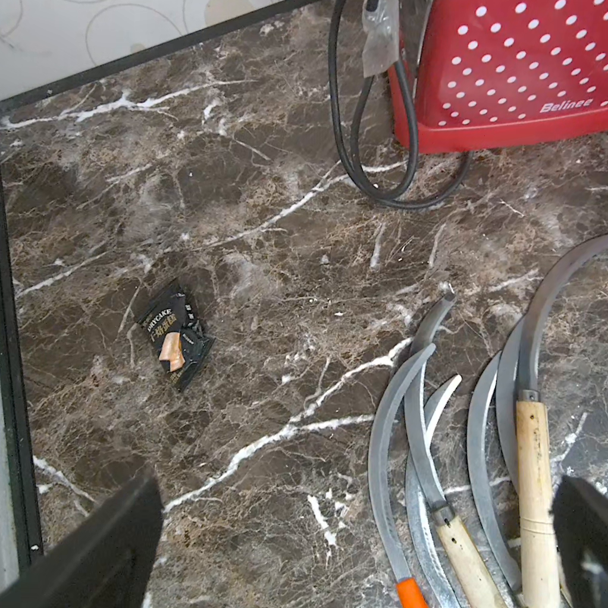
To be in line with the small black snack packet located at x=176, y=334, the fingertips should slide 15.6 centimetres left.
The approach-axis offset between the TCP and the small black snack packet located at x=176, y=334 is 22.2 centimetres.
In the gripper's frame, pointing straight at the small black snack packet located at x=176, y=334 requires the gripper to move down.
